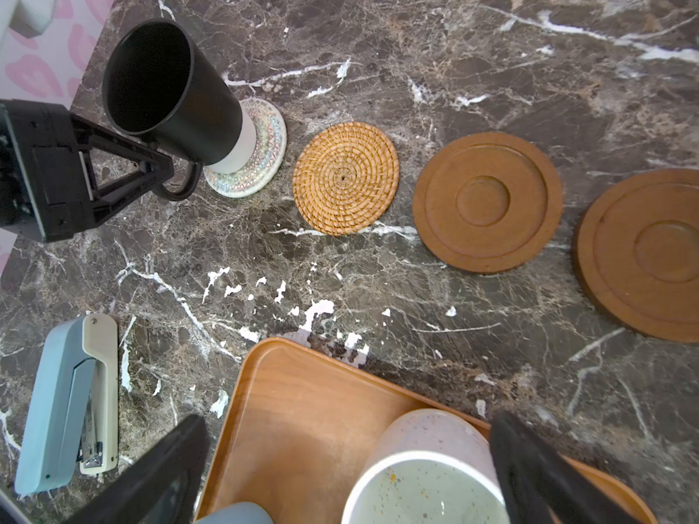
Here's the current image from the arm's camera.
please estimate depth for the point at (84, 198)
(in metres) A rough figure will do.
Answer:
0.17 metres
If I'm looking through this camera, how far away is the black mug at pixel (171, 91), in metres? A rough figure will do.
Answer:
0.28 metres
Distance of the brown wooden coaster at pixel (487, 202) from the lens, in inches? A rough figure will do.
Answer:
9 inches
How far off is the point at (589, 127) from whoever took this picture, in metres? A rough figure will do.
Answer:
0.23 metres
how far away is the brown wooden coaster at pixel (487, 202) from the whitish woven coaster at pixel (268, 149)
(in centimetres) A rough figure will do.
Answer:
22 centimetres
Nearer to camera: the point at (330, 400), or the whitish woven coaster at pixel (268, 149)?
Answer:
the point at (330, 400)
